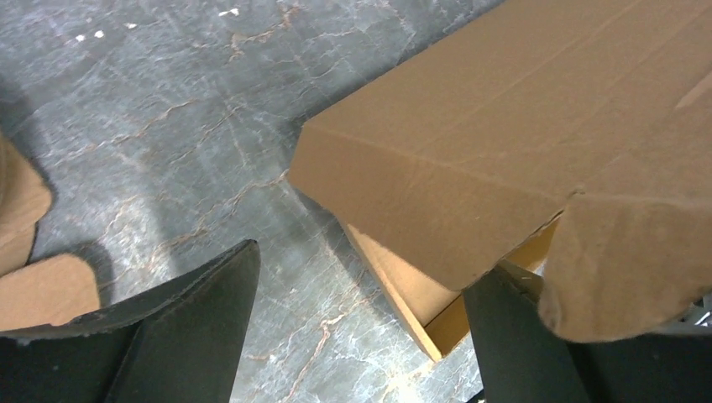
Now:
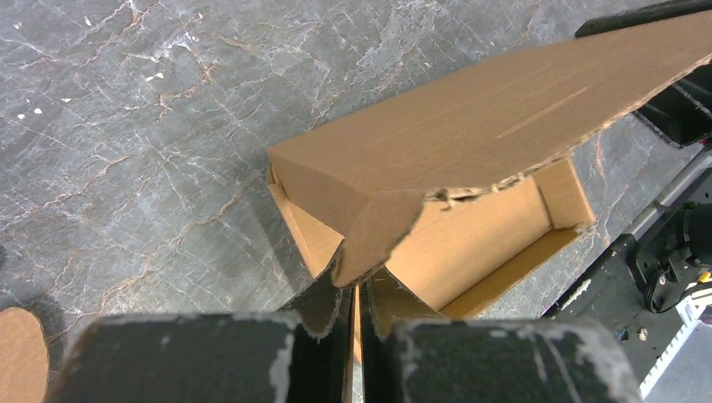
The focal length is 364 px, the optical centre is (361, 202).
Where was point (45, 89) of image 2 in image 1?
[109, 9]
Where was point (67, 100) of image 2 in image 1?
[132, 26]
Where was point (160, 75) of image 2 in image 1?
[235, 11]
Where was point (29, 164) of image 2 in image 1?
[86, 95]
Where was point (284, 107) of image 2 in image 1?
[361, 69]
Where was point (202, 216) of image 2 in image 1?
[262, 178]
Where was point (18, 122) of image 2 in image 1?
[76, 44]
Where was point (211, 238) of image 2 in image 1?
[268, 203]
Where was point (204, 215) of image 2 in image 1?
[264, 178]
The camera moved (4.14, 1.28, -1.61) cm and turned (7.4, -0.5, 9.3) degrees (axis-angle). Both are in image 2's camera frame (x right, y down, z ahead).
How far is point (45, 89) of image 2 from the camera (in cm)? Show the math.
In image 1: (109, 9)
Lens distortion: small
Without the rotation = (109, 9) rotated by (-7.4, 0.5, -9.3) degrees = (103, 106)
Parallax in x = 103 − 45 = 58 px
Pixels from centre = 103 − 361 = -258 px
Depth = (focal length × move right − pixels from centre × move ahead) ÷ parallax = (364 × 4.14 − (-258) × (-1.61)) ÷ 58 = (1506.96 − 415.38) ÷ 58 = 1091.58 ÷ 58 = 18.8 cm
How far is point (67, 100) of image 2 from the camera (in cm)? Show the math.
In image 1: (132, 26)
Lens distortion: small
Without the rotation = (132, 26) rotated by (-7.4, 0.5, -9.3) degrees = (126, 118)
Parallax in x = 126 − 67 = 59 px
Pixels from centre = 126 − 361 = -235 px
Depth = (focal length × move right − pixels from centre × move ahead) ÷ parallax = (364 × 4.14 − (-235) × (-1.61)) ÷ 59 = (1506.96 − 378.35) ÷ 59 = 1128.61 ÷ 59 = 19.1 cm
